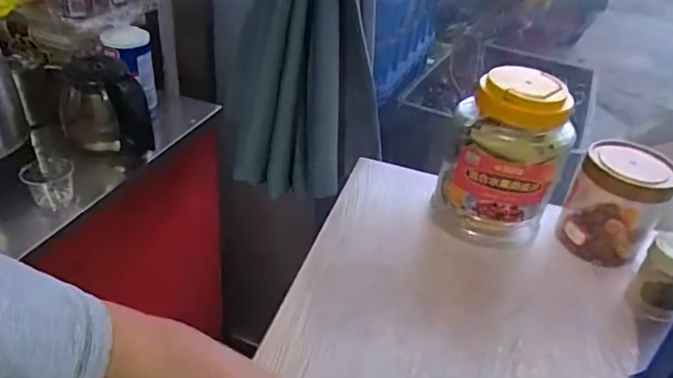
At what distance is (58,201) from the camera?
0.61m

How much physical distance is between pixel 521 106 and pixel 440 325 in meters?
0.21

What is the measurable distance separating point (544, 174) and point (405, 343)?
0.21 m

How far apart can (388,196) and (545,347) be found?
219 mm

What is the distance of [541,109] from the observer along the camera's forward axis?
0.47 meters

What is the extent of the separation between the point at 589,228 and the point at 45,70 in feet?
2.35

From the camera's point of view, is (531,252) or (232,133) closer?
(531,252)

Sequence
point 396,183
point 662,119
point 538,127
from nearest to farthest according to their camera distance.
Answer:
point 538,127, point 396,183, point 662,119

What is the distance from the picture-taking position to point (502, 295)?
496mm

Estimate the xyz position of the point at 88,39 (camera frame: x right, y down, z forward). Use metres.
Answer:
(-0.335, -0.202, 0.712)

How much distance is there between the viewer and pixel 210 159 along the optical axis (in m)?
0.79

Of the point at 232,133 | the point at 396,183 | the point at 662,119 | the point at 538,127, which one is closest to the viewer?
the point at 538,127

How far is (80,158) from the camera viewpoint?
0.71 m

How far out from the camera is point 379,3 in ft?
3.35

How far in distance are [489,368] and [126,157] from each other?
514 millimetres

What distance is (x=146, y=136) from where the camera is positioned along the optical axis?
26.72 inches

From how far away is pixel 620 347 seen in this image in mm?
461

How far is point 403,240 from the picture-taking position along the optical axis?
517 millimetres

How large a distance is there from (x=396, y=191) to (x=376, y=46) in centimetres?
58.7

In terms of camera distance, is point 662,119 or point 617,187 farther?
point 662,119

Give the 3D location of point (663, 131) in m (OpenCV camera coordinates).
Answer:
(0.699, -0.123, 1.117)

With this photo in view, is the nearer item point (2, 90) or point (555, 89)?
point (555, 89)

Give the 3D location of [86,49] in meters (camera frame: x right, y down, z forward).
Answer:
(-0.346, -0.194, 0.730)
